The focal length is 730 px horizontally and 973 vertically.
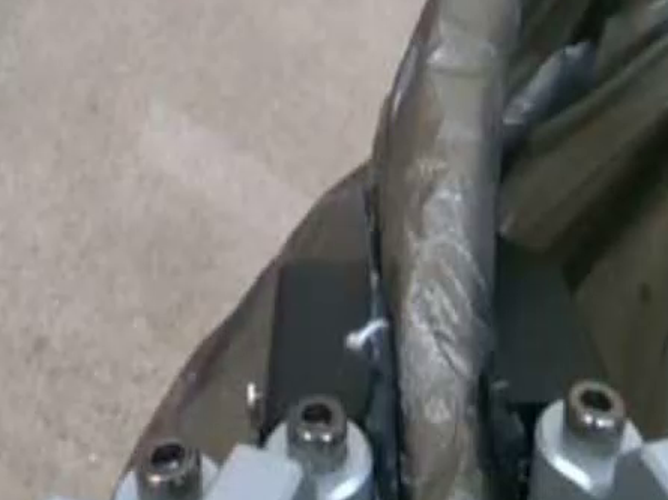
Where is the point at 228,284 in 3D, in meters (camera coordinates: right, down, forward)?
(-0.077, 0.019, 0.541)

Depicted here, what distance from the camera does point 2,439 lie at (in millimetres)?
428

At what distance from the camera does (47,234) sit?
49.8cm

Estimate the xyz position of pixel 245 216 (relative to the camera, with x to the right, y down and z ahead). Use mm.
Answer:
(-68, -19, 571)

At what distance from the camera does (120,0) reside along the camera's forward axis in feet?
2.021

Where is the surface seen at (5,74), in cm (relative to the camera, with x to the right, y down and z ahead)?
(-24.3, -9.7, 53.7)

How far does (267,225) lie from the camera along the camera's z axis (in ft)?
1.892

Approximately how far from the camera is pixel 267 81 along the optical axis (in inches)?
25.36

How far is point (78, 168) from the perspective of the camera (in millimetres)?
531

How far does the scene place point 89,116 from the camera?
554 millimetres

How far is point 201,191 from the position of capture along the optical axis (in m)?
0.564

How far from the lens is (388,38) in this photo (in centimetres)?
73.2
